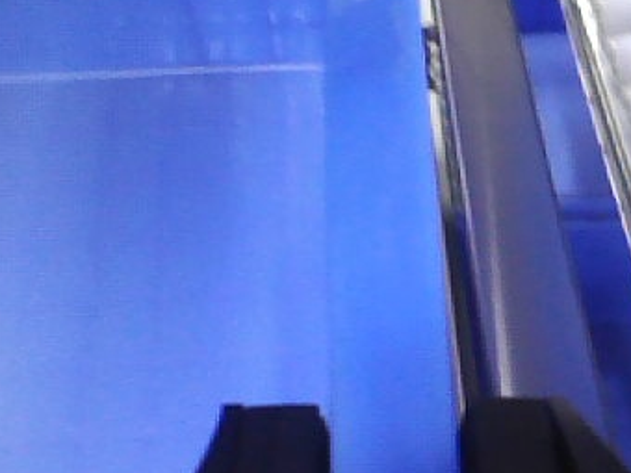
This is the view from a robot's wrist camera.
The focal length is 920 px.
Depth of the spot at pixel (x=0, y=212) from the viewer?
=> 31.5 cm
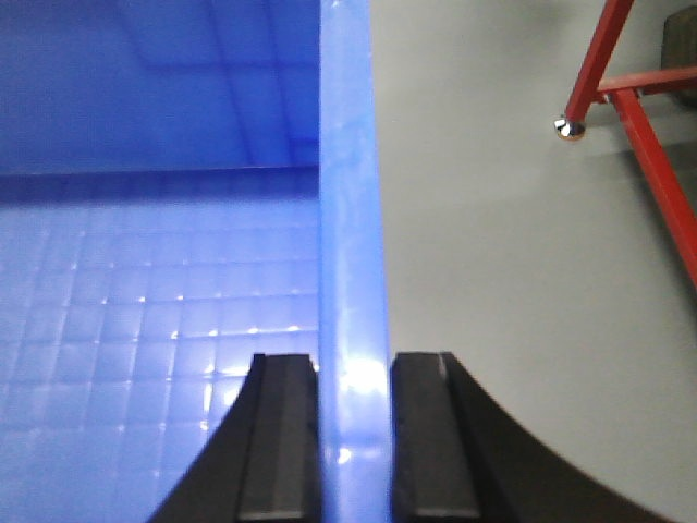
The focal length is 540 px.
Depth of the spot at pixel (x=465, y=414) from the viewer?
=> 9.0 cm
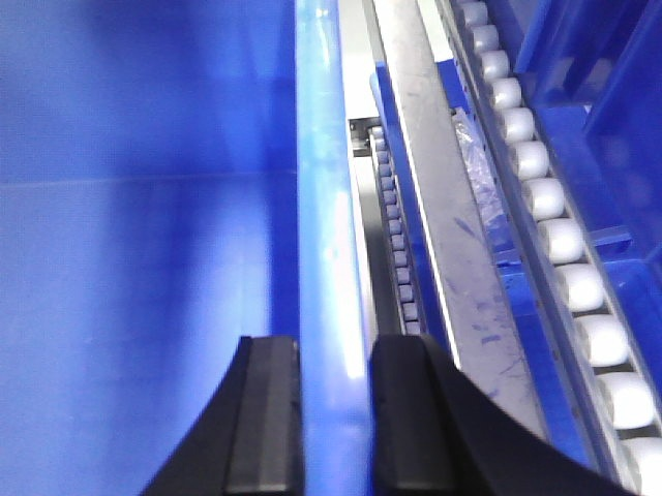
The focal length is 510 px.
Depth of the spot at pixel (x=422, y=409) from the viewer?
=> 9.0 cm
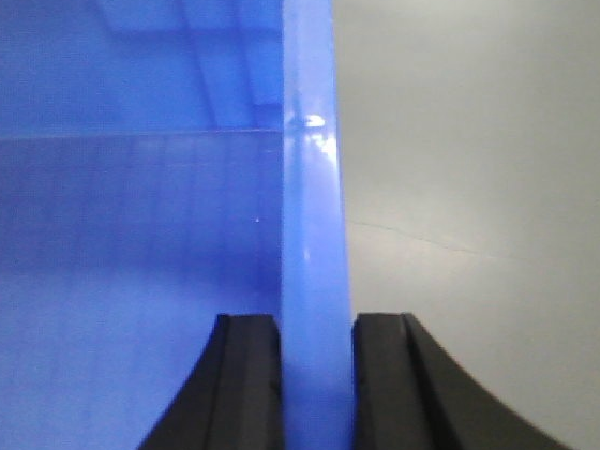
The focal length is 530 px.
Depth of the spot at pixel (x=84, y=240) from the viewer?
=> 30.8 cm
